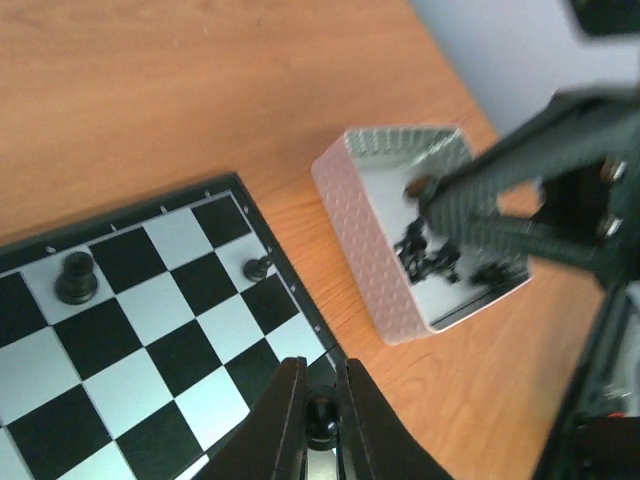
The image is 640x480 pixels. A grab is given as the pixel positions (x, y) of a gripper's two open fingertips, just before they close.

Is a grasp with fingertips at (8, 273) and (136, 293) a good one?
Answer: Yes

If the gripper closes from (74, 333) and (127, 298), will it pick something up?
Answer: No

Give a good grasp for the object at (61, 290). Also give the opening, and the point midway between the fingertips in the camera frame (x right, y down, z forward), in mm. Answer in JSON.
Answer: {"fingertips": [[23, 270], [124, 296]], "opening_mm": 44, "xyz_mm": [-117, 21, 189]}

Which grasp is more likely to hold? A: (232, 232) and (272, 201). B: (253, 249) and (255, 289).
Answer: B

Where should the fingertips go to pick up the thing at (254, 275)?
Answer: [[239, 250], [271, 292]]

